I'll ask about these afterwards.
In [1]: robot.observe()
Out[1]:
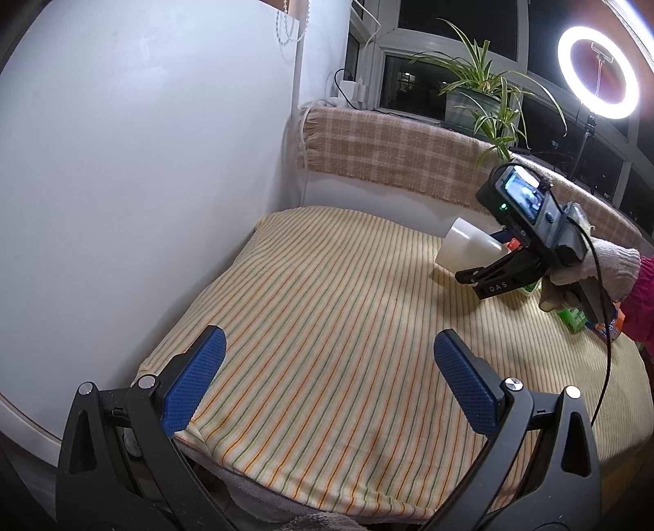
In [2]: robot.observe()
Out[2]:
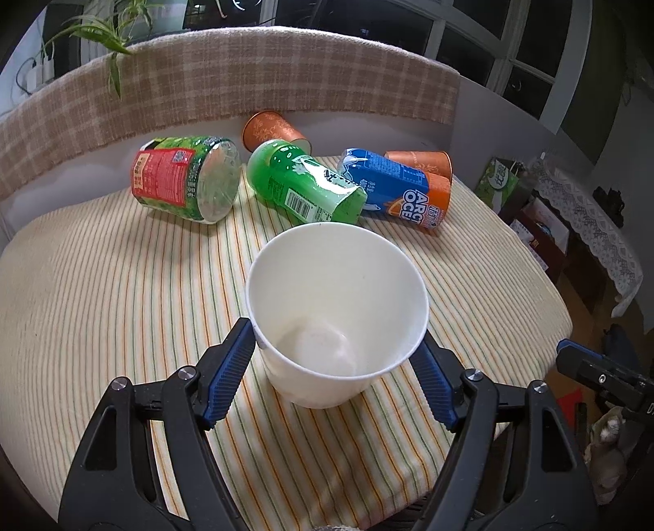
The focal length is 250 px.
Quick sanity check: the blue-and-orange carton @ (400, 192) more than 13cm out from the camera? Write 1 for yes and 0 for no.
1

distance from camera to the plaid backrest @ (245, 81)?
26.1cm

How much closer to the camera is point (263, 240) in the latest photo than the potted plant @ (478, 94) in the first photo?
15.2cm

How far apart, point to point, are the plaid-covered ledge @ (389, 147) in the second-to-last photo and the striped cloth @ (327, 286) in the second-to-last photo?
29.1cm

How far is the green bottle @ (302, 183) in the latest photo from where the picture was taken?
21.5cm

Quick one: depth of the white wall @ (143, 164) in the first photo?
19.3cm

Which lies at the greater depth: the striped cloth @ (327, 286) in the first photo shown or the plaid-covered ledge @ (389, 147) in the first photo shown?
The plaid-covered ledge

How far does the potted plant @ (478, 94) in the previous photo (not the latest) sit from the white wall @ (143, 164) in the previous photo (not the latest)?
60.7cm

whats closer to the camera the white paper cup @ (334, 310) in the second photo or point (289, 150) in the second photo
The white paper cup @ (334, 310) in the second photo

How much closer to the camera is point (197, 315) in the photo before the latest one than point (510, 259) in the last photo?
4.8cm

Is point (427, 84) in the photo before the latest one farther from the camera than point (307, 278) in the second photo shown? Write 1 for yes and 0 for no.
1

